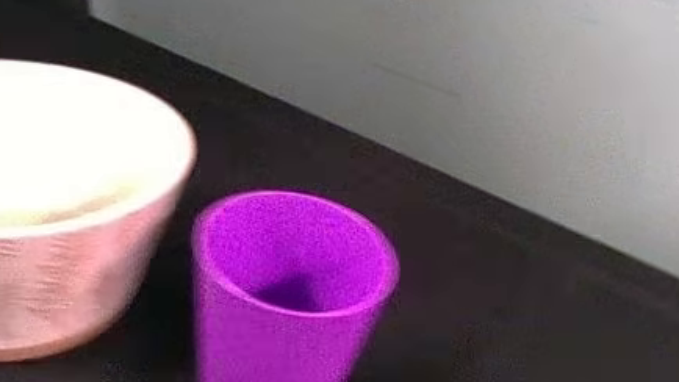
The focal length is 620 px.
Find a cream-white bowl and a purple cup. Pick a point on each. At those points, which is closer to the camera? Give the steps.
Cream-white bowl: pixel (17, 183), depth ~ 29.2 cm
Purple cup: pixel (296, 276), depth ~ 24.1 cm
Depths: 24.1 < 29.2
Closer to the camera: purple cup
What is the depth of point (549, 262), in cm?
38.7
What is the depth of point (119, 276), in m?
0.23
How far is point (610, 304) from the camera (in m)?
0.37
